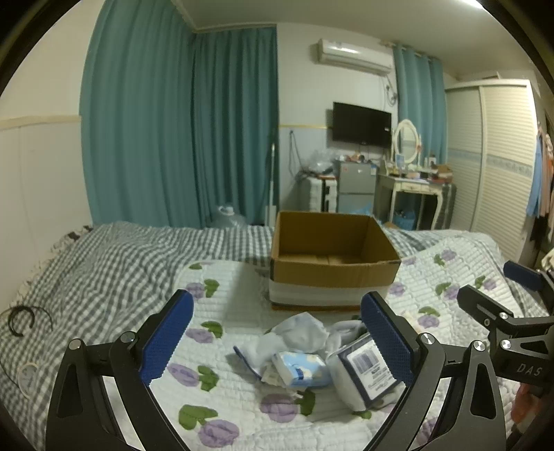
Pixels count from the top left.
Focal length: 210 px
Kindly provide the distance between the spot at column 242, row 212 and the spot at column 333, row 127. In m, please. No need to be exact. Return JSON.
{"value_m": 1.34}
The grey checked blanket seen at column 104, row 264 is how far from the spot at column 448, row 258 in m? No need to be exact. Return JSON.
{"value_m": 0.81}
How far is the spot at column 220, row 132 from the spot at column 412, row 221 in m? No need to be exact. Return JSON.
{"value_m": 2.23}
